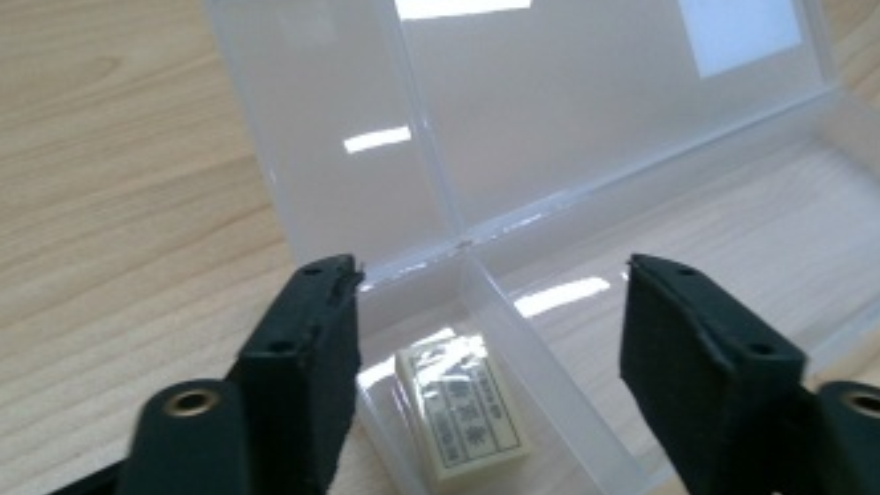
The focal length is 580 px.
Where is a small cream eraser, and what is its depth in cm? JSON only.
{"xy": [467, 424], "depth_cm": 13.9}
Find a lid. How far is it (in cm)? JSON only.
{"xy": [465, 88], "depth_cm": 15.1}
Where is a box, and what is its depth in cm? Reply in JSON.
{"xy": [542, 112], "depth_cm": 16.3}
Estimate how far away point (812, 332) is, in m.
0.168
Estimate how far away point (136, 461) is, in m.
0.059
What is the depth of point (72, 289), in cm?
15.4
